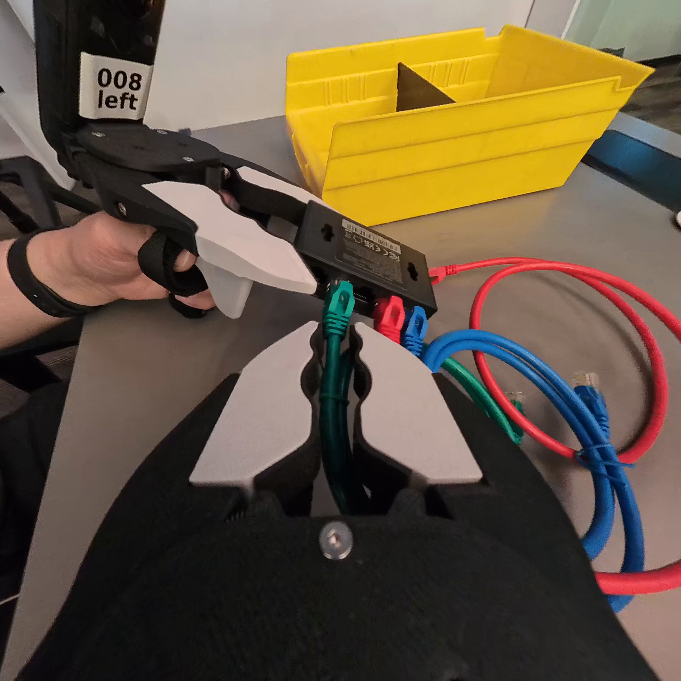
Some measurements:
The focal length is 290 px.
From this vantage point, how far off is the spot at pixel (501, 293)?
24 centimeters
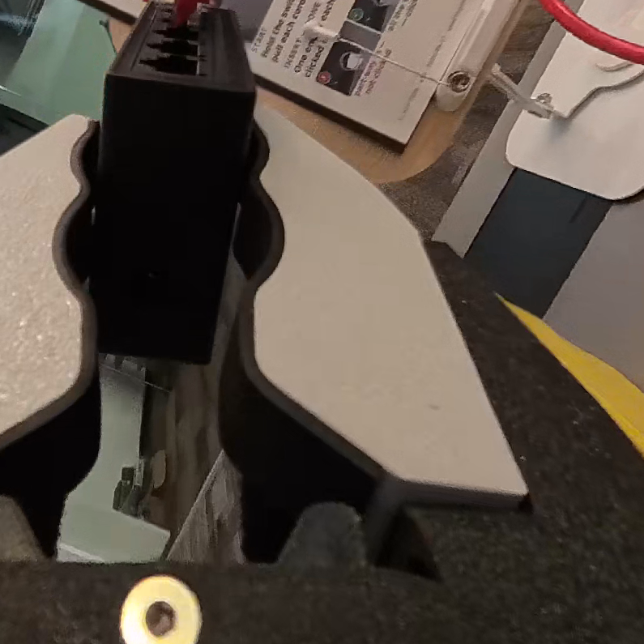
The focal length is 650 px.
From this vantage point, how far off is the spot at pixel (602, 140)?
47 centimeters
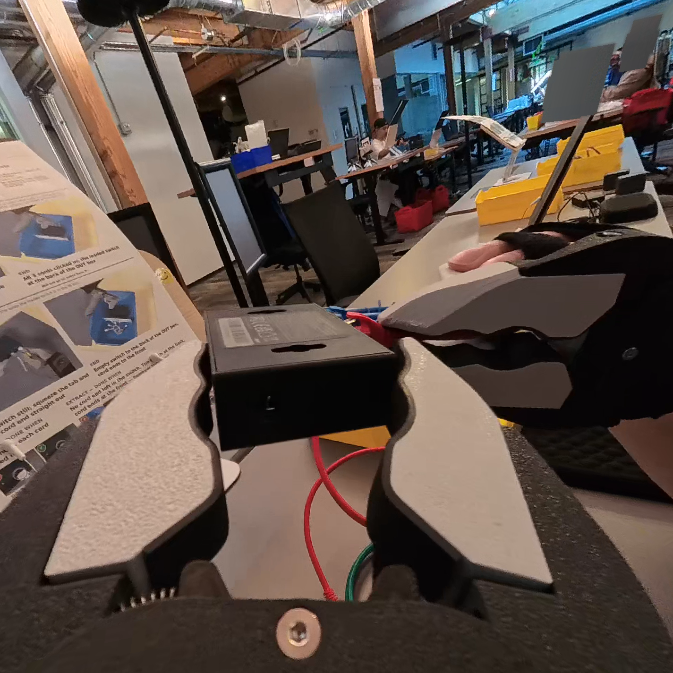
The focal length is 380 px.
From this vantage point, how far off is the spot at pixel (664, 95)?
374 centimeters
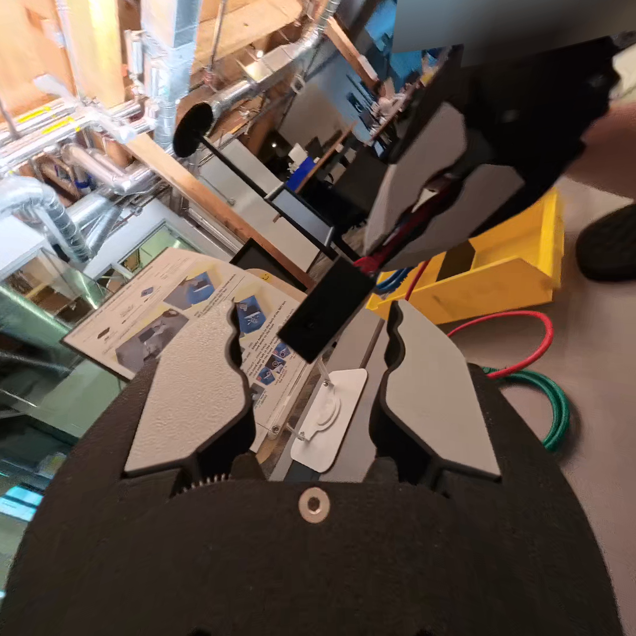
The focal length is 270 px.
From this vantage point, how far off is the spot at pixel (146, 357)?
46 centimeters
